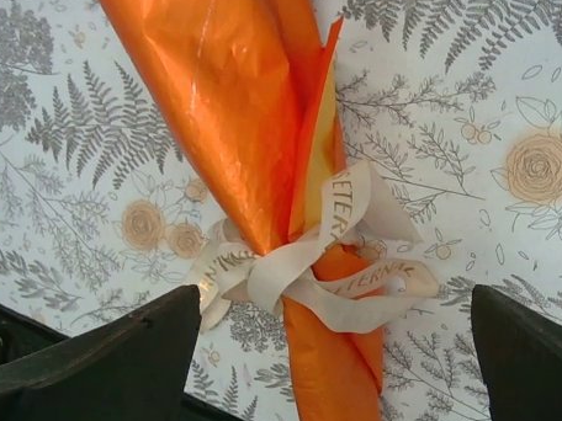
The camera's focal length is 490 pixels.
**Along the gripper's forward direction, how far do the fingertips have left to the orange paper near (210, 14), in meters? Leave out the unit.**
0.147

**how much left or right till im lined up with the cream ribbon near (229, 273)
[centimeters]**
left by 5.6

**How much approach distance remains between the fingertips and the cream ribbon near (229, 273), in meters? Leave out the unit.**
0.067

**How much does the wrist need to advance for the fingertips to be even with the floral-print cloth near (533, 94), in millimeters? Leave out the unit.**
170

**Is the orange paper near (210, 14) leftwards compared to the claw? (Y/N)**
Y

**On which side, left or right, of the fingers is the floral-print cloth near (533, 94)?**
right

